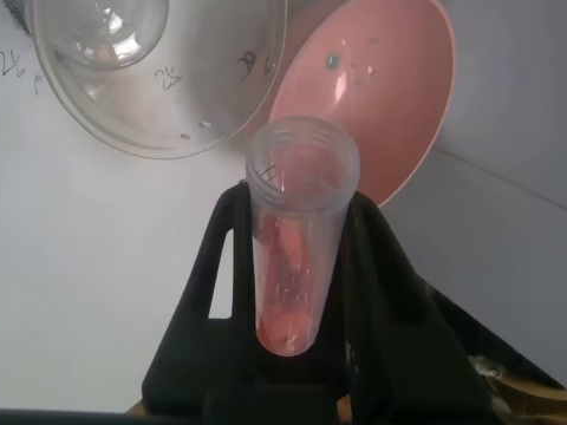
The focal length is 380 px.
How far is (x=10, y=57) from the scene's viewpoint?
17.6cm

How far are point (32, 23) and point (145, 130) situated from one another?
0.078 meters

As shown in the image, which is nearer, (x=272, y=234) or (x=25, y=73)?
(x=272, y=234)

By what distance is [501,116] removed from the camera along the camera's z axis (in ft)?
1.109

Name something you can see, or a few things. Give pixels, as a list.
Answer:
- beaker [154,71]

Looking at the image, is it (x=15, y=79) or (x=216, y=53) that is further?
(x=216, y=53)

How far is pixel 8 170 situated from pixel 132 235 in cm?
8.8

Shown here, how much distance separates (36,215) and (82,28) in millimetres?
110

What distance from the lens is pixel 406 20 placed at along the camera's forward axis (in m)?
0.239

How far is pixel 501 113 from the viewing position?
0.336 meters

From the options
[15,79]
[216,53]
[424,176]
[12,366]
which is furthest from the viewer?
[424,176]

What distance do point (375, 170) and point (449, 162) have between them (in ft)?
0.592

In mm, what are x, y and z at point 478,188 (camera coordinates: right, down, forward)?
(208, -26, 418)

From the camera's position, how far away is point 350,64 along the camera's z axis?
281mm

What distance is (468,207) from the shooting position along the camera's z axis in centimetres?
44.6

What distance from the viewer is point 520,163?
35.8 cm

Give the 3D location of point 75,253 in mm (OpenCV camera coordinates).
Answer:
(-139, 27, 247)

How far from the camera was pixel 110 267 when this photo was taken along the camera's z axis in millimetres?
269
